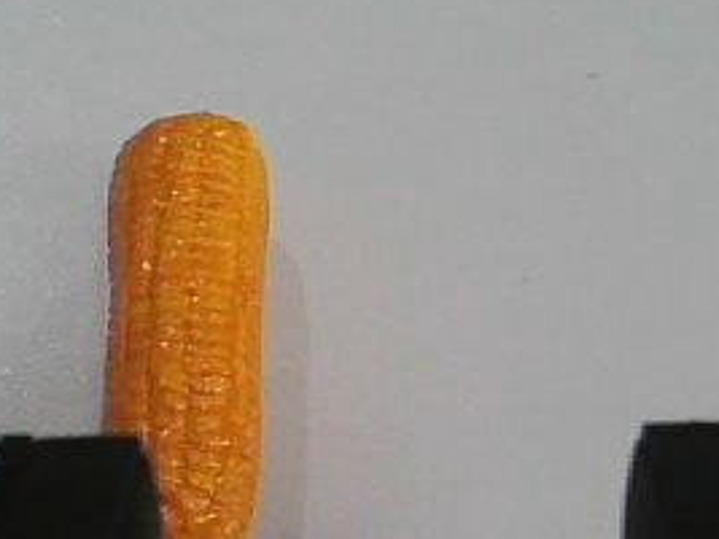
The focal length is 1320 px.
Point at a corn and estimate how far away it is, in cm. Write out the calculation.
Location: (189, 198)
Edges: (106, 363), (259, 366)
Apparent span = √((259 − 106)² + (366 − 363)²) = 153 px
Real span ≈ 3.8 cm
Depth = focal length × real span ÷ apparent span = 1320 × 3.8 ÷ 153 = 32.8 cm
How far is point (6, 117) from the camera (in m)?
0.414
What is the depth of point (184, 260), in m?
0.339
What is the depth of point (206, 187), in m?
0.352
